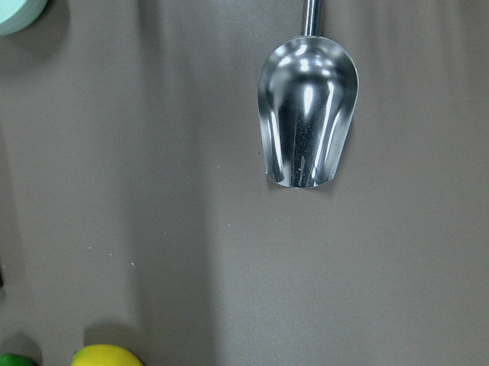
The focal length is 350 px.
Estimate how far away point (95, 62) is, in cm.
38.8
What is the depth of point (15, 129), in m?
0.393
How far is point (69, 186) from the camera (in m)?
0.389
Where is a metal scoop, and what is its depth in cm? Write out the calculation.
Location: (308, 81)
Edges: (257, 93), (357, 93)
Apparent span = 357 - 257 = 100 px
Physical span ~ 9.4 cm
Distance = focal length * physical span / apparent span = 350 * 9.4 / 100 = 32.9 cm
